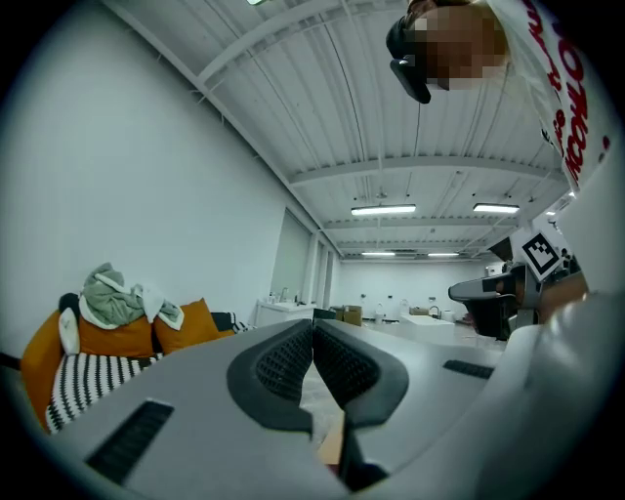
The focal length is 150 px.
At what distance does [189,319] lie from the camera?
951 millimetres

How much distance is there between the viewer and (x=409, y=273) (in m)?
4.79

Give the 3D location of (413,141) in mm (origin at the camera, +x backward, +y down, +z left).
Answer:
(-1378, -1354, -1323)

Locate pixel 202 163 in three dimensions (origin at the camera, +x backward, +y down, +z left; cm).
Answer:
(-118.5, -86.4, 109.5)

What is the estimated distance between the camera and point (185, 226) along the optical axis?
3.619 feet

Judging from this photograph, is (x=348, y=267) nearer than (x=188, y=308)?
No

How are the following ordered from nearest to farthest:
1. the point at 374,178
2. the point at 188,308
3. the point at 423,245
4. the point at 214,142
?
the point at 188,308 < the point at 214,142 < the point at 374,178 < the point at 423,245

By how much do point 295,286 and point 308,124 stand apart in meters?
3.11

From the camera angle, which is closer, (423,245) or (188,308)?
(188,308)

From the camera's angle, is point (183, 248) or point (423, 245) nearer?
point (183, 248)

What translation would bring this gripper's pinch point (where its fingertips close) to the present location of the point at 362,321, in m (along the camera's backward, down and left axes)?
(-5.086, 2.865, -2.086)

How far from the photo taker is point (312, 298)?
4304mm

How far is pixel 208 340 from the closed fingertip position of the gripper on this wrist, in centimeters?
151.2

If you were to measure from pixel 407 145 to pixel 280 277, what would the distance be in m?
3.00

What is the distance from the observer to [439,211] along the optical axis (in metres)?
2.57

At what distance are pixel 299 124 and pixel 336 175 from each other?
88.3cm

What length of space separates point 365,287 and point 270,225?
4537mm

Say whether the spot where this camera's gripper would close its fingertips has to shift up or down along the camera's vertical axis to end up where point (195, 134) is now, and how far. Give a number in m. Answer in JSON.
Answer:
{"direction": "up", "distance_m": 1.212}

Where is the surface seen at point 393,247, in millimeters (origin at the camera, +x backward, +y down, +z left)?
(-4583, 1, -2844)

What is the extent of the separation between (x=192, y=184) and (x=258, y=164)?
106.9 centimetres

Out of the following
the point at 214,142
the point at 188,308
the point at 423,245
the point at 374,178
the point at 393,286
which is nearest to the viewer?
the point at 188,308

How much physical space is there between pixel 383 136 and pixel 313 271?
327.5 cm

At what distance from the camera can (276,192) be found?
2.38m

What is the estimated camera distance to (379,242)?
4.75m

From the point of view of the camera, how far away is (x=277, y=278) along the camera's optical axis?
2.73 metres

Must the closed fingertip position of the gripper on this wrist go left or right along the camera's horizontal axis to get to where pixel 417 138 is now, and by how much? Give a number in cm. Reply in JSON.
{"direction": "right", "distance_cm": 133.6}

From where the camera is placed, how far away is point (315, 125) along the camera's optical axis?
1482 millimetres
